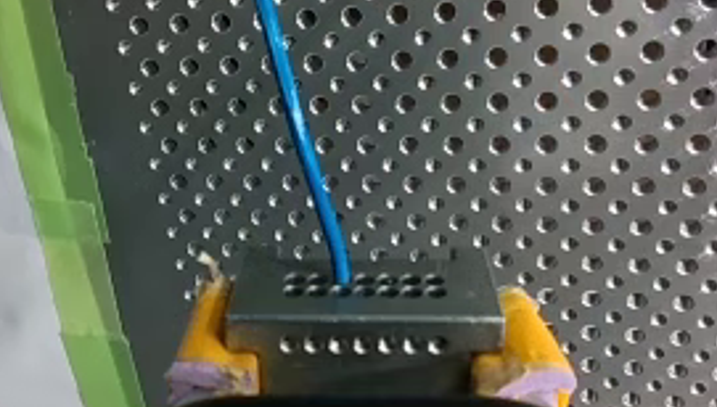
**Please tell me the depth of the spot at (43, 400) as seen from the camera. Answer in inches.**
about 20 inches

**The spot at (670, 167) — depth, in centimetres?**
about 34 centimetres

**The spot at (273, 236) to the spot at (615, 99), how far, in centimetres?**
about 18 centimetres

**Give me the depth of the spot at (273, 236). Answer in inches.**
about 16 inches

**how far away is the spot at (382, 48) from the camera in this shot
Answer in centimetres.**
about 34 centimetres

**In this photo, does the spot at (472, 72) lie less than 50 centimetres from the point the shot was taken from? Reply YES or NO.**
YES

